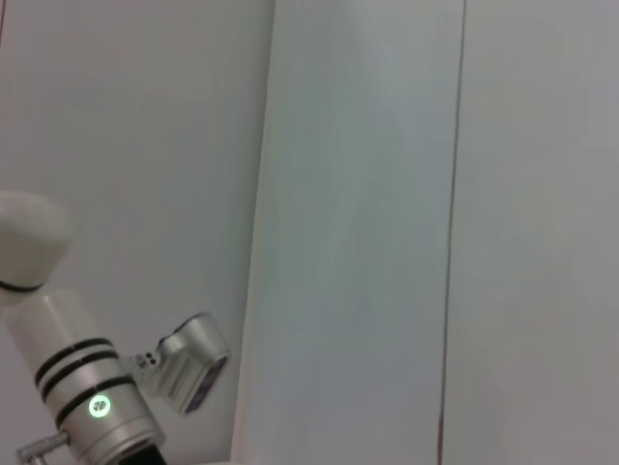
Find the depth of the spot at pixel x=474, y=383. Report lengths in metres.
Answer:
0.576 metres
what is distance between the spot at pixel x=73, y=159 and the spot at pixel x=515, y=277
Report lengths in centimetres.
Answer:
61.8 centimetres
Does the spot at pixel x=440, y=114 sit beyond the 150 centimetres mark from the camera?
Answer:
No
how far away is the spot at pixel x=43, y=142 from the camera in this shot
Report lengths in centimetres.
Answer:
81.3 centimetres
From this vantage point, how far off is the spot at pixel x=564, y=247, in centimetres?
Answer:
51.0 centimetres
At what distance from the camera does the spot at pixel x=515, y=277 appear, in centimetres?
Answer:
55.0 centimetres
